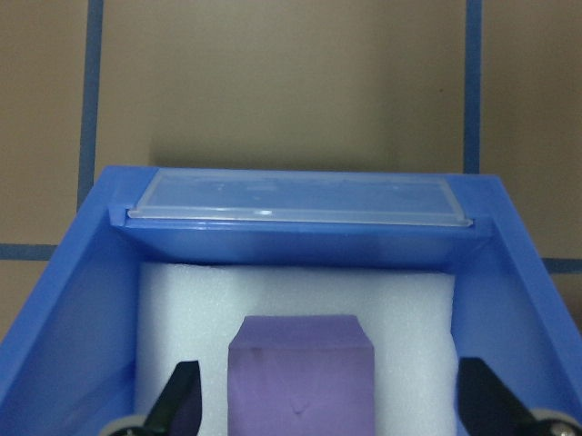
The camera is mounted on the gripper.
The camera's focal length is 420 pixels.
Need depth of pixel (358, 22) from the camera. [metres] 0.258 metres
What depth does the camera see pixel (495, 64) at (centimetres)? 25.5 centimetres
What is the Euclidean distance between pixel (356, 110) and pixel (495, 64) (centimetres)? 8.9 centimetres
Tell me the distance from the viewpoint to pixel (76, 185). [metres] 0.259 metres
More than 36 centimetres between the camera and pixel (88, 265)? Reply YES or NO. NO
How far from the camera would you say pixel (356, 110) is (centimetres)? 25.6 centimetres
